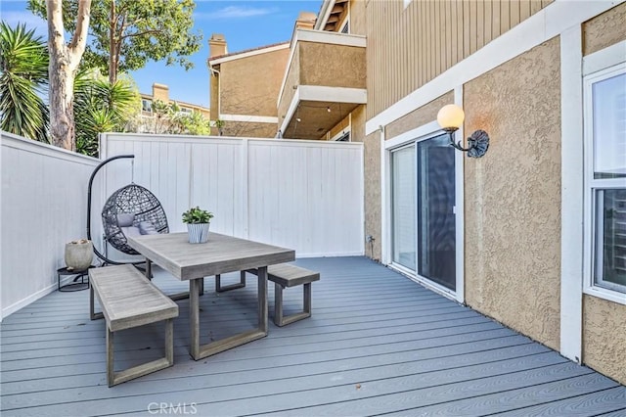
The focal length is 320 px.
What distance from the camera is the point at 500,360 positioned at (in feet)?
7.37

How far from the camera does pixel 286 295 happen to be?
3789mm

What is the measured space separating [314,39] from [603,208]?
4953mm

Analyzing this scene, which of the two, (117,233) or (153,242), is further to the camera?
(117,233)

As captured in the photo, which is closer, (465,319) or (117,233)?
(465,319)

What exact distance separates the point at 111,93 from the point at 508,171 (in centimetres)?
828

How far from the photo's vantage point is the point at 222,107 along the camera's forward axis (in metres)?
10.8

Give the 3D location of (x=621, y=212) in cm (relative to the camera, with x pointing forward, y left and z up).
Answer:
(199, -191, -3)

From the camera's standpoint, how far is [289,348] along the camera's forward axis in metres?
2.43

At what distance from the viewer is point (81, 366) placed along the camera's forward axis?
214 cm

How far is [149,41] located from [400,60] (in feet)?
33.5

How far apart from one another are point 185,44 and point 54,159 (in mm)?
9613

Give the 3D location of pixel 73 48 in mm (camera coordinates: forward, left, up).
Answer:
(5770, 4284, 2865)

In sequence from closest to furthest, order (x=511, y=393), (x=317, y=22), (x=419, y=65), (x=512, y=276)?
(x=511, y=393)
(x=512, y=276)
(x=419, y=65)
(x=317, y=22)

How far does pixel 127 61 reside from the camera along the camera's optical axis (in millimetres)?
11281

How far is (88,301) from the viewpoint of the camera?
3.55m

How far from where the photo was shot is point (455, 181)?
354cm

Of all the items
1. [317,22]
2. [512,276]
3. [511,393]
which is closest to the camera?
[511,393]

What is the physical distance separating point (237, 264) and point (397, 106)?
11.6ft

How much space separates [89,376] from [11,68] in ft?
20.7

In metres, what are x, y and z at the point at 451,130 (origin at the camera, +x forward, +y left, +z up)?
(3.21, -1.38, 0.78)

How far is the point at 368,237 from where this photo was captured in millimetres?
5988

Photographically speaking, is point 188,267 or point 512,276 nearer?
point 188,267
